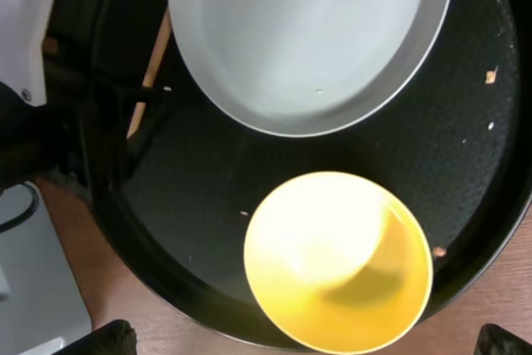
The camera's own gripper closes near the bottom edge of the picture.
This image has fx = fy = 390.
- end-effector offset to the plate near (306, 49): Right: 0.1 centimeters, up: 5.7 centimeters, forward: 21.0 centimeters
